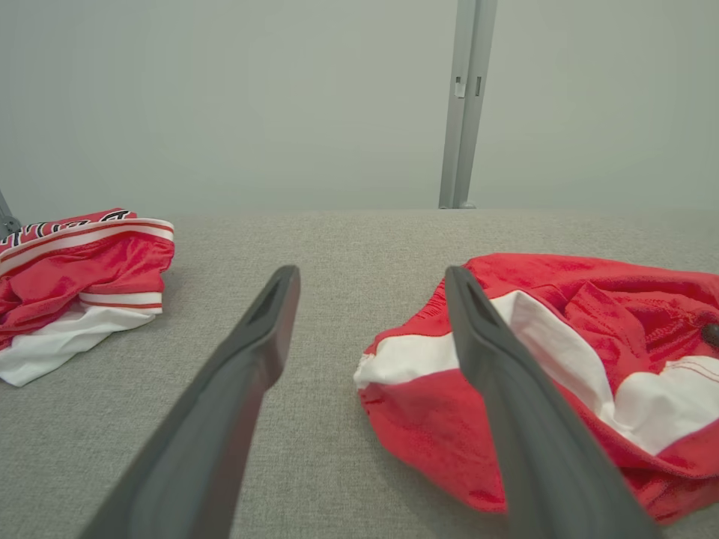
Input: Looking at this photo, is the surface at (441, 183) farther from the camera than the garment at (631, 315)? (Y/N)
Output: Y
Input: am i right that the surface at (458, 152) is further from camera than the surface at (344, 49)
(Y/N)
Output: Y
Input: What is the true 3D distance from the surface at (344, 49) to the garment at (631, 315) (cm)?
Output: about 62.9cm
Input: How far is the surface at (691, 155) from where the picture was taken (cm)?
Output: about 75.2cm
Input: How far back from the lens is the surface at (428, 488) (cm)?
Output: about 19.5cm
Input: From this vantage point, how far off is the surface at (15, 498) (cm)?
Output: about 19.3cm
